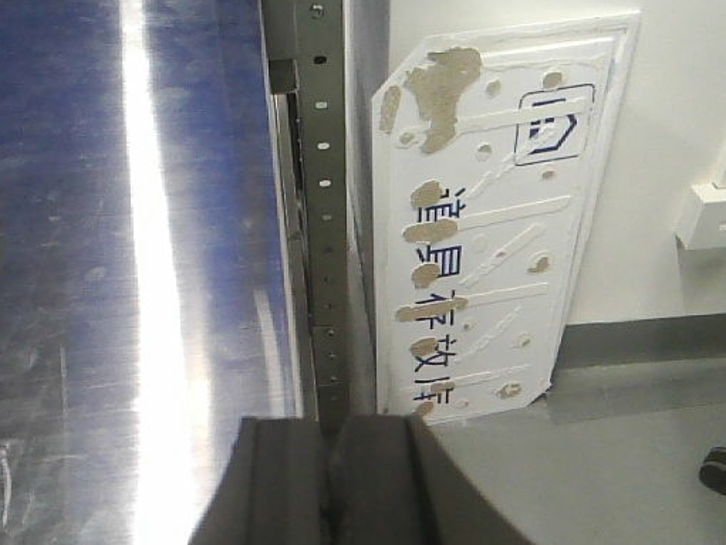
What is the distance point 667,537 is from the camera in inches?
40.18

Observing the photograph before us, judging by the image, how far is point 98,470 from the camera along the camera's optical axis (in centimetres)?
21.1

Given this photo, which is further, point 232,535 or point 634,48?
point 634,48

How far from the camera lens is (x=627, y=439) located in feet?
3.75

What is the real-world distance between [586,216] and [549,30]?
279mm

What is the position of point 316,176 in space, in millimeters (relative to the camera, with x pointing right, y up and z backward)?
(-54, 110, -801)

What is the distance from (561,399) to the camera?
1203 mm

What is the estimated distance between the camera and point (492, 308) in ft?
3.42

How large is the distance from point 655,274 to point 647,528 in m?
0.37

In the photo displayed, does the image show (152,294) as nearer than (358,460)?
No

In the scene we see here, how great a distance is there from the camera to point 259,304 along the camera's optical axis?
0.26 m

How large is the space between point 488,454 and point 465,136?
21.00 inches

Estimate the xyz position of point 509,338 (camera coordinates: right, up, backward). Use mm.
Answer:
(221, -100, -1087)

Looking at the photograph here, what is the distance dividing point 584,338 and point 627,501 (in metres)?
0.26

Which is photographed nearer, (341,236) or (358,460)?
(358,460)

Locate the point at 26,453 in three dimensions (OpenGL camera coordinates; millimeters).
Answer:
(-104, -56, -215)

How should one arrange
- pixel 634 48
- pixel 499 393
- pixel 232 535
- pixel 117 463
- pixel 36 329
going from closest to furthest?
1. pixel 232 535
2. pixel 117 463
3. pixel 36 329
4. pixel 634 48
5. pixel 499 393

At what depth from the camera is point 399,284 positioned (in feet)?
3.20

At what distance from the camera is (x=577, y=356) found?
3.994 ft

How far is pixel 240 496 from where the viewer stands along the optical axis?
0.294 feet

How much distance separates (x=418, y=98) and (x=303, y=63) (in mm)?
166

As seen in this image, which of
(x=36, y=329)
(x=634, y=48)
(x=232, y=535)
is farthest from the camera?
(x=634, y=48)

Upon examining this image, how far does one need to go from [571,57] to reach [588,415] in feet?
1.99
